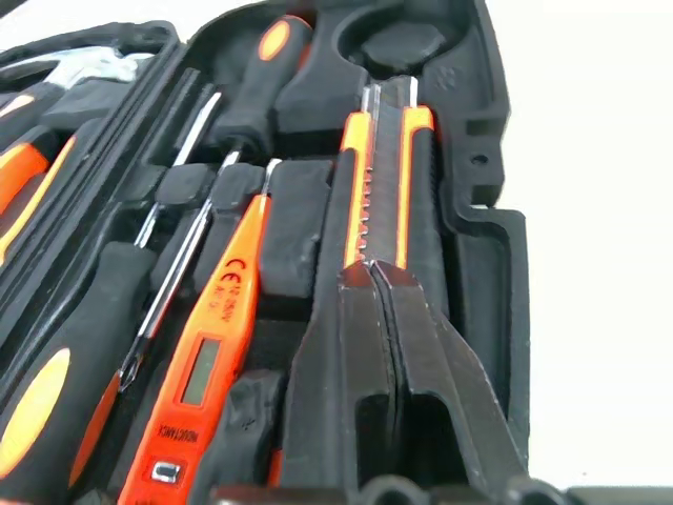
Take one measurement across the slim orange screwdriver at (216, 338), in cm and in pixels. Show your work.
Actual span ~ 1.7 cm
Opposite edges: (186, 326), (246, 350)
Apparent span = sqrt((246 - 186)**2 + (350 - 326)**2) = 65 px
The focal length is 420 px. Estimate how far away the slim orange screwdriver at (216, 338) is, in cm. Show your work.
Distance = focal length * actual span / apparent span = 420 * 1.7 / 65 = 11.0 cm
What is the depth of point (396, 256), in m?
0.10
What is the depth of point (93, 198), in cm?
14.2
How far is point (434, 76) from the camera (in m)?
0.15
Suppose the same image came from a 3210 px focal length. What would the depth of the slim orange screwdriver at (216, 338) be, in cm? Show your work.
Distance = focal length * actual span / apparent span = 3210 * 1.7 / 65 = 84.0 cm
